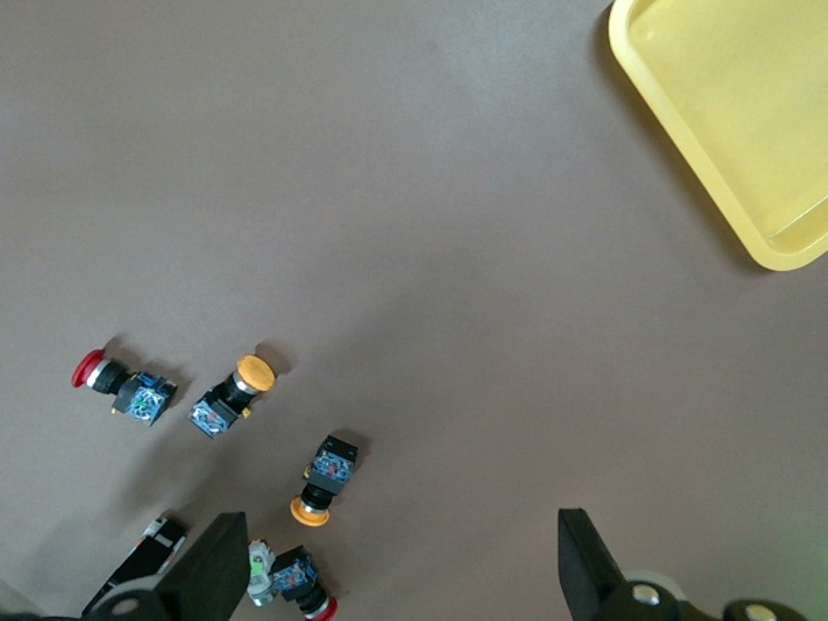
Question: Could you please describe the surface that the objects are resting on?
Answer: They are resting on a plain, smooth grey surface.

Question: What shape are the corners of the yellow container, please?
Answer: The corners that can be seen are rounded.

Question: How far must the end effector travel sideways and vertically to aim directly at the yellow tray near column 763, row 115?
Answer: Right by 11 inches; up by 8 inches

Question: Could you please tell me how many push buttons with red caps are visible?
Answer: Two.

